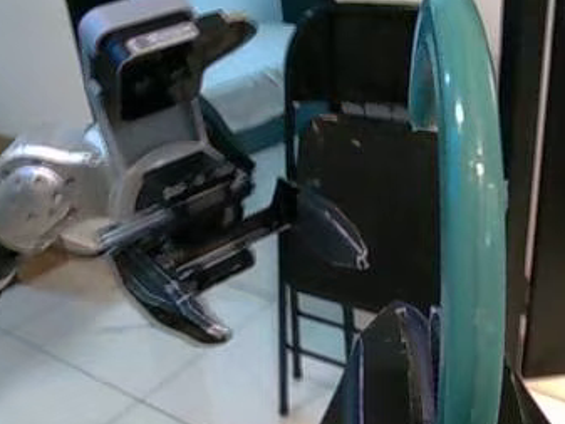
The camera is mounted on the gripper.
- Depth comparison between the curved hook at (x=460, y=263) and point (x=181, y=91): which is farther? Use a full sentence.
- Out of the curved hook at (x=460, y=263) and point (x=181, y=91), the one further from the camera is point (x=181, y=91).
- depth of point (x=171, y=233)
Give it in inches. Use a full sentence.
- The estimated depth of point (x=171, y=233) from the camera is 13.8 in.
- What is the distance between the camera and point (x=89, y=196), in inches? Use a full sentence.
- The camera is separated from point (x=89, y=196) by 15.9 in.
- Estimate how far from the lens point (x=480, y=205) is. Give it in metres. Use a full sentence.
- Measured from the camera, point (x=480, y=205) is 0.061 m away.
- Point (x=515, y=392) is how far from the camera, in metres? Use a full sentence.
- Measured from the camera, point (x=515, y=392) is 0.077 m away.
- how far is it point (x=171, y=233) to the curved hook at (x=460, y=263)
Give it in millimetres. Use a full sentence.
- The Euclidean distance from point (x=171, y=233) to the curved hook at (x=460, y=263) measures 299 mm.
